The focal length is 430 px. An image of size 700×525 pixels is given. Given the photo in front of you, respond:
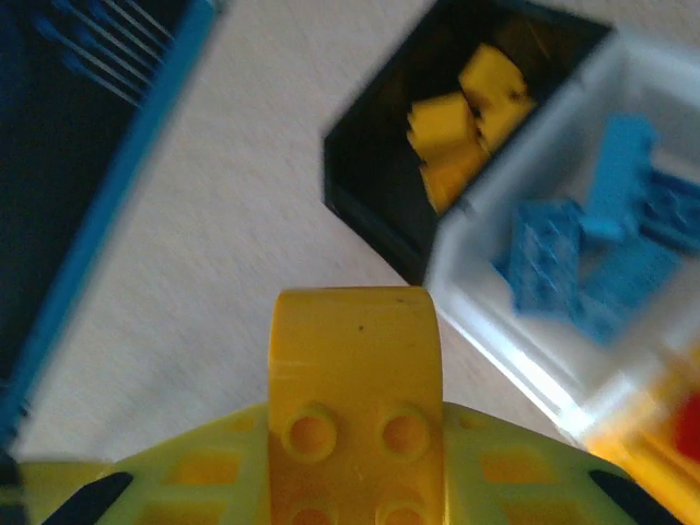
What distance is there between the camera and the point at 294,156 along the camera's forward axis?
1.382 feet

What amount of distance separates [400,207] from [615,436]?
0.211 metres

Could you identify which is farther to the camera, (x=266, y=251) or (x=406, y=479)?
(x=266, y=251)

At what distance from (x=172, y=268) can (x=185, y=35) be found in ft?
1.270

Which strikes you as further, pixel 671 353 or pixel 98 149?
pixel 98 149

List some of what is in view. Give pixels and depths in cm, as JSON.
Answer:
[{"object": "yellow brick", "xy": [357, 360], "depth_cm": 7.8}]

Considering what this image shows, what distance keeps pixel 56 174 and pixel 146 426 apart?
0.362m

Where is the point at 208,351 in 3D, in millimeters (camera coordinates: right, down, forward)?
(-137, 81, 408)

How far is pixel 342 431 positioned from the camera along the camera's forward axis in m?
0.076

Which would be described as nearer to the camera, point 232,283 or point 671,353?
point 671,353

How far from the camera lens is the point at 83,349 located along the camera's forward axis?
1.658 feet

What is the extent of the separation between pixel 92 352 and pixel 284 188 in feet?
1.004

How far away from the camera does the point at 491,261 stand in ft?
0.896

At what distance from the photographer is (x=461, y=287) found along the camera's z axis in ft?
0.864

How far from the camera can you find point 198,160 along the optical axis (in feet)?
1.627

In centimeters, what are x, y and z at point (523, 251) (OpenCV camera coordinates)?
(9.8, -0.9, 24.5)

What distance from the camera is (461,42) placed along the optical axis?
31.4cm

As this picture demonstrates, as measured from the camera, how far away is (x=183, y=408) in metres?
0.403
